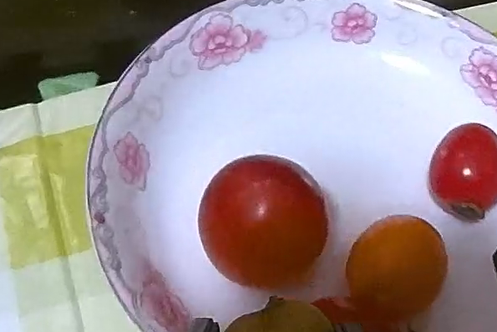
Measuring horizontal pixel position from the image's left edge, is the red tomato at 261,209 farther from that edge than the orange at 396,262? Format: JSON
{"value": "no"}
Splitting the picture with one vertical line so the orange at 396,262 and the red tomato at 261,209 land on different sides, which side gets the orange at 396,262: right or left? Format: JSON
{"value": "right"}
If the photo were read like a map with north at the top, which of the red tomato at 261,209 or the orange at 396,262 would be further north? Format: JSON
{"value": "the red tomato"}
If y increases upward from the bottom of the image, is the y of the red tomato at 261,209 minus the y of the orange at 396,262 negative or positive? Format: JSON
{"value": "positive"}
